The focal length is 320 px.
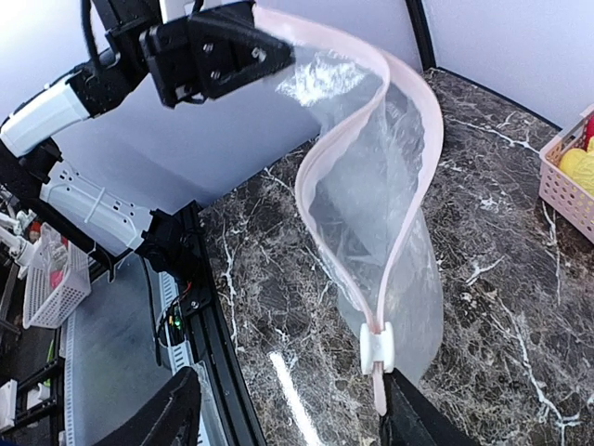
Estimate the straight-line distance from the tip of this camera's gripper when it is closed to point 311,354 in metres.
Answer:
0.348

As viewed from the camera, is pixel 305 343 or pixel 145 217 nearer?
pixel 305 343

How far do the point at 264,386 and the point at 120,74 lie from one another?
426 mm

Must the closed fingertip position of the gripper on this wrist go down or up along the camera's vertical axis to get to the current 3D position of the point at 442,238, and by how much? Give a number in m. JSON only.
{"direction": "up", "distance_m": 0.030}

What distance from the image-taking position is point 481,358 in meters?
0.313

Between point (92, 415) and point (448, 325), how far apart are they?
0.684 metres

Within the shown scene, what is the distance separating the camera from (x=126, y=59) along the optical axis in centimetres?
25.5

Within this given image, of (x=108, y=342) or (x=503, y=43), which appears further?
(x=108, y=342)

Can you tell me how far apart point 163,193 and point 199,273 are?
0.230 meters

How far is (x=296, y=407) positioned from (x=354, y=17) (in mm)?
761

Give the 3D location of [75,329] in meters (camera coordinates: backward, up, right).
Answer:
(-0.679, -0.278, -0.561)

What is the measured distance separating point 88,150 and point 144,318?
370 millimetres

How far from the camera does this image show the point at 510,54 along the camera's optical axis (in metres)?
0.465

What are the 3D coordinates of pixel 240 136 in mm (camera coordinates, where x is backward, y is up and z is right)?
(-691, 196, -106)

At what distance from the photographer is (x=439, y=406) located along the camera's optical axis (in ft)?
0.994

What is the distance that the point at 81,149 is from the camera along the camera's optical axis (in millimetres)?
561

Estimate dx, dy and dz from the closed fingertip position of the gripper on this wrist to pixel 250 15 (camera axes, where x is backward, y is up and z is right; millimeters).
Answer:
(-91, 194, -26)

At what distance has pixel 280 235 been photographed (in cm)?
57.4

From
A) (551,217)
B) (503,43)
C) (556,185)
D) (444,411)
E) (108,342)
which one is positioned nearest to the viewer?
(444,411)

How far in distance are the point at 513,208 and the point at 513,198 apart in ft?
0.067

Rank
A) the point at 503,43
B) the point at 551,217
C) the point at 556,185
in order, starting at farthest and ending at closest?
the point at 503,43, the point at 551,217, the point at 556,185

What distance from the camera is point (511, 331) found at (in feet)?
1.022

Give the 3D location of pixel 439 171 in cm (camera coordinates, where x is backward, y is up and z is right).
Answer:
(-50.5, 9.0, 26.2)

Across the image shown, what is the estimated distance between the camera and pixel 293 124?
0.719 meters

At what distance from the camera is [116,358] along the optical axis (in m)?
0.559

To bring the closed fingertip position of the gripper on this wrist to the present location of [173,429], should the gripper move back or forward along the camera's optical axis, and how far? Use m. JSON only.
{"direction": "back", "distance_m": 0.022}

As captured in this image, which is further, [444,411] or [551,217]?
[551,217]
